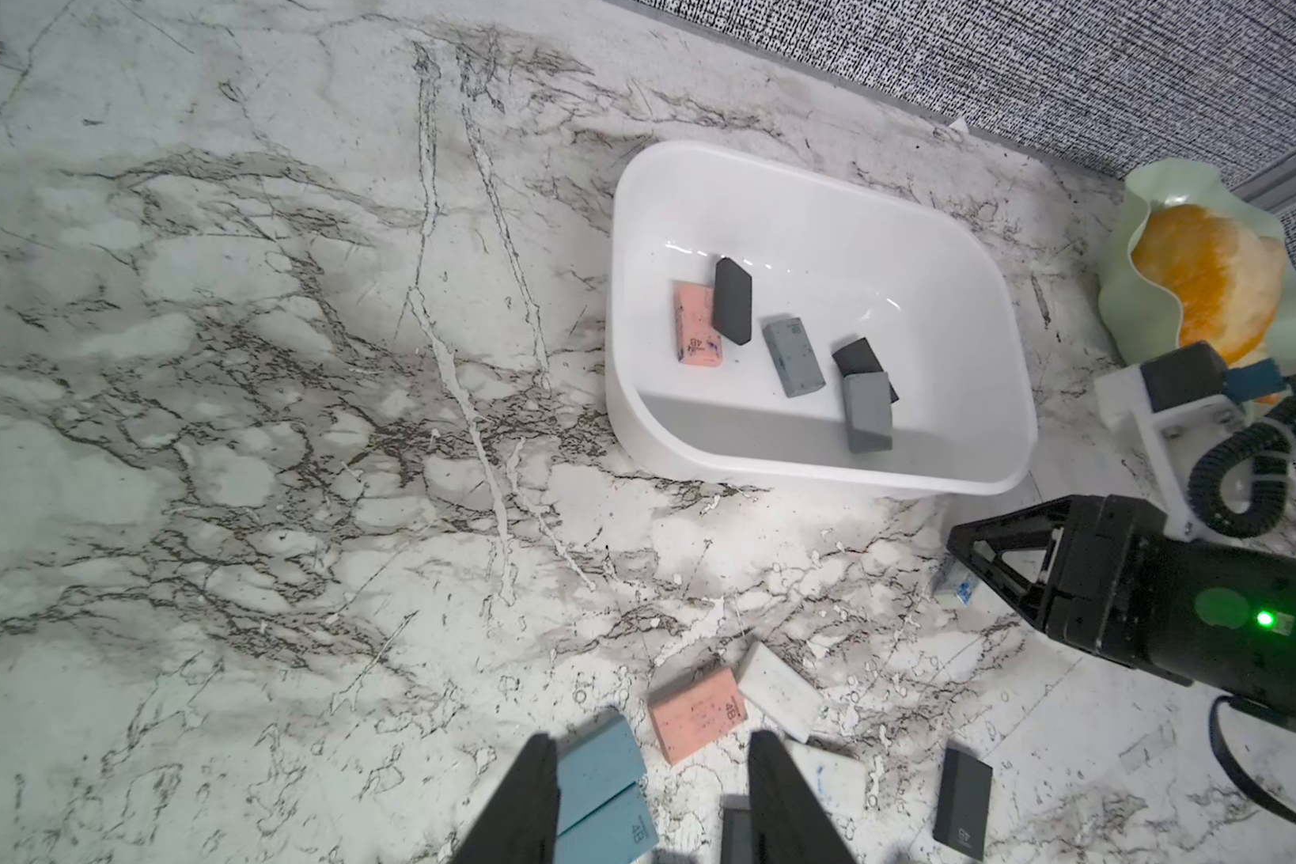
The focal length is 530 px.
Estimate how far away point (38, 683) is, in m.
0.19
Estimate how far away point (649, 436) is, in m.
0.22
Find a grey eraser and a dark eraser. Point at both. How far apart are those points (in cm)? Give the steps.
Grey eraser: pixel (798, 369), depth ≈ 31.5 cm
Dark eraser: pixel (735, 286), depth ≈ 31.0 cm
Offset across the image ≈ 5.9 cm
Depth offset = 31.5 - 31.0 = 0.5 cm
Straight-line distance = sqrt(offset across the image^2 + depth offset^2) = sqrt(5.9^2 + 0.5^2) = 5.9 cm
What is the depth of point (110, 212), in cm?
23.2
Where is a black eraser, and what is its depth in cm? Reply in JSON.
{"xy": [968, 774], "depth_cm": 28.1}
